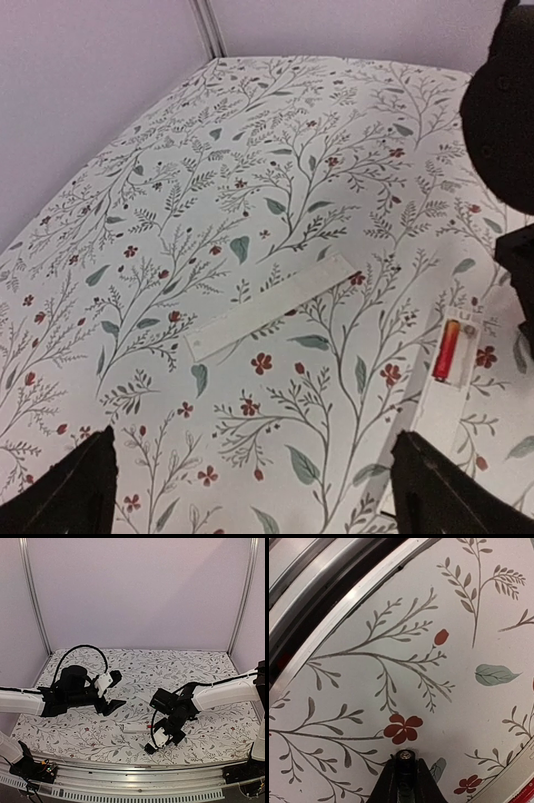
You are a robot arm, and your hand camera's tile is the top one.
how far ahead along the gripper direction is the thin plain-white detached cover strip @ column 274, row 306
(A) 13cm (B) 32cm (C) 20cm
C
pointing line of jaws within 4cm of the thin plain-white detached cover strip @ column 274, row 306
(A) Yes (B) No
B
